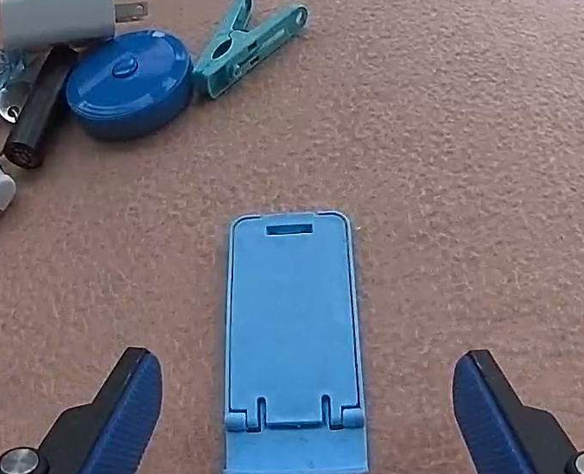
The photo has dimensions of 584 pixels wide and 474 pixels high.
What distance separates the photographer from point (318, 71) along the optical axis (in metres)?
0.197

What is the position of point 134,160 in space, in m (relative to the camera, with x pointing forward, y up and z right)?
(0.183, 0.027, -0.056)

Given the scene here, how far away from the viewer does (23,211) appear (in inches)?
6.90

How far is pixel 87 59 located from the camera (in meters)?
0.193

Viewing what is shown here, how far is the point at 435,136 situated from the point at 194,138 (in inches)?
3.33

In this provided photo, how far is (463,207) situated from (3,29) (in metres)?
0.180

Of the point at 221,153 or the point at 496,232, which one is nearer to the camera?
the point at 496,232

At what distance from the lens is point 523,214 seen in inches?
6.34

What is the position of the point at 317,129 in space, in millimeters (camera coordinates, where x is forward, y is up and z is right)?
(184, 38, 9)

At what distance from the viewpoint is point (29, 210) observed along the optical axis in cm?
17.6

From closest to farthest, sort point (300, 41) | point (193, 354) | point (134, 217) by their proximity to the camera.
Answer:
1. point (193, 354)
2. point (134, 217)
3. point (300, 41)

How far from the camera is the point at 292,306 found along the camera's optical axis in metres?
0.147

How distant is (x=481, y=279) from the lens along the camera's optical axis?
0.497ft

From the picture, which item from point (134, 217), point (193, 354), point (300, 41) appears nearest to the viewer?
point (193, 354)

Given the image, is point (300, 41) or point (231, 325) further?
point (300, 41)

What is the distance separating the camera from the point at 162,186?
176mm

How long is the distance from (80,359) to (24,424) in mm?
27

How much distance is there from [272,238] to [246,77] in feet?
0.246

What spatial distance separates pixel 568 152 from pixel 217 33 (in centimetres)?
13.9

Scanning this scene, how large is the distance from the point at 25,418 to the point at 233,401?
0.215 ft

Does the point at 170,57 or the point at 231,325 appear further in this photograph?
the point at 170,57

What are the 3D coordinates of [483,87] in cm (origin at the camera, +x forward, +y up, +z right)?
(18.9, 5.7, 7.3)

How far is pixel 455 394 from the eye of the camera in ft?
0.367
